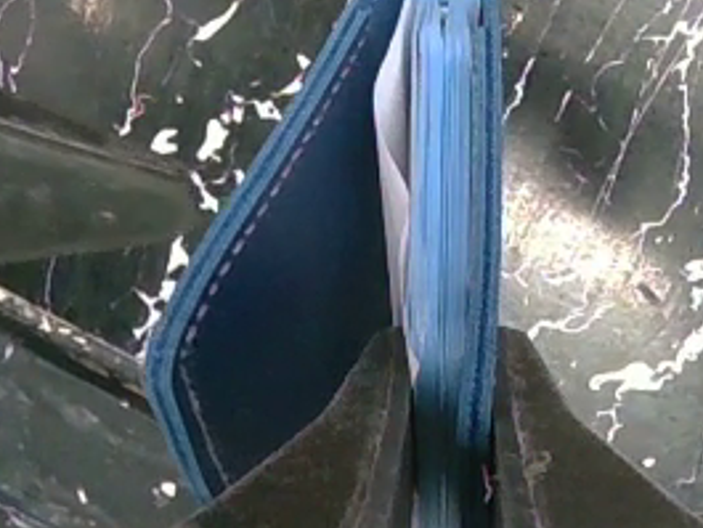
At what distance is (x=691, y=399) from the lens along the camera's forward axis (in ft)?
1.09

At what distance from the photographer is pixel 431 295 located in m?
0.12

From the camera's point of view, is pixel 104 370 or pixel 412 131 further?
pixel 104 370

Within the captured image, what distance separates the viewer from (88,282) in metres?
0.39

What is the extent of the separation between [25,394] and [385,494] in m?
0.34

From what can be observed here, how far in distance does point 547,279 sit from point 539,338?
0.066 feet

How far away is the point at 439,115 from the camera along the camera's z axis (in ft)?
0.42

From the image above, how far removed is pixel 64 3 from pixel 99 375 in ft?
0.44

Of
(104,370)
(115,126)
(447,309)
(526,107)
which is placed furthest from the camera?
(104,370)

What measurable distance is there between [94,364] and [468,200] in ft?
0.98

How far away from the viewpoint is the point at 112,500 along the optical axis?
0.41 meters

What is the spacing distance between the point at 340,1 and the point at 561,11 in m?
0.07

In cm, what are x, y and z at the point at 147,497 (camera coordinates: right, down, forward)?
(-7.6, 8.7, 40.5)

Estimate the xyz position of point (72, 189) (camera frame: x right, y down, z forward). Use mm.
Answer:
(-41, -11, 158)

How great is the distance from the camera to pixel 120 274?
381mm

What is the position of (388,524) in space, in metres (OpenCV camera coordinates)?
(0.003, 0.022, 0.088)

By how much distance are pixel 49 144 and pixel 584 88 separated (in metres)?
0.20

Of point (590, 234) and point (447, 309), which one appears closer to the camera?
point (447, 309)

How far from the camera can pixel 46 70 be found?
1.212 feet

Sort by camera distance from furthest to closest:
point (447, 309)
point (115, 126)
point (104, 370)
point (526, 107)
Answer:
point (104, 370) → point (115, 126) → point (526, 107) → point (447, 309)

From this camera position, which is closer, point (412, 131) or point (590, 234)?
point (412, 131)

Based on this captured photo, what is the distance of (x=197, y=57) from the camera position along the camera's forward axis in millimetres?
352

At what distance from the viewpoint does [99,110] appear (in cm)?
36.8
